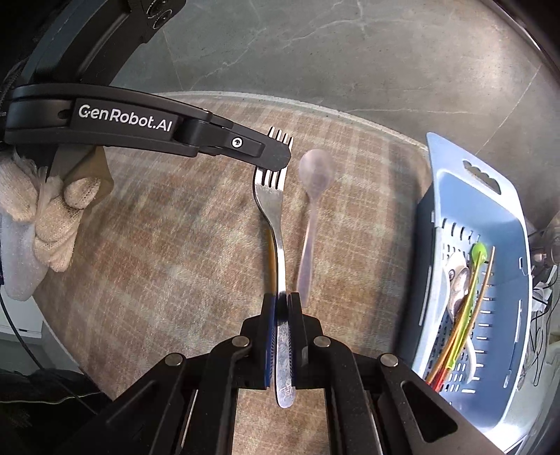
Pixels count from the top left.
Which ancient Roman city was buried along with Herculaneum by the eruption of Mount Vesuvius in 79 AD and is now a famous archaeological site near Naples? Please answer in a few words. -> The city of Pompeii
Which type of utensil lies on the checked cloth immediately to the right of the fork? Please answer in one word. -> Spoon
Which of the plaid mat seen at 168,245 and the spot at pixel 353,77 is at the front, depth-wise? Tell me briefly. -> Looks like the plaid mat seen at 168,245.
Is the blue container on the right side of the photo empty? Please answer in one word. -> No
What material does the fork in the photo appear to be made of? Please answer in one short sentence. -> The fork appears to be made of shiny metal.
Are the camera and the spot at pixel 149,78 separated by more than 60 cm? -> No.
